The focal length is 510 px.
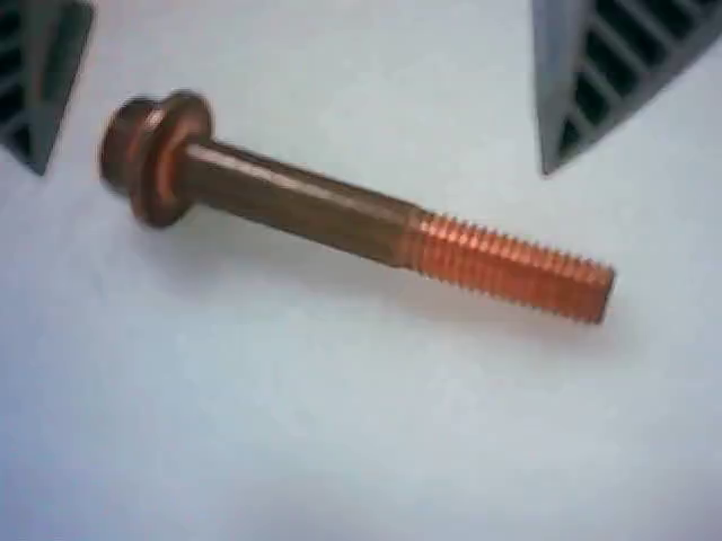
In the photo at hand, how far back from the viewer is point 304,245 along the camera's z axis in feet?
0.62

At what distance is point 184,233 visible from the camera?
0.19m
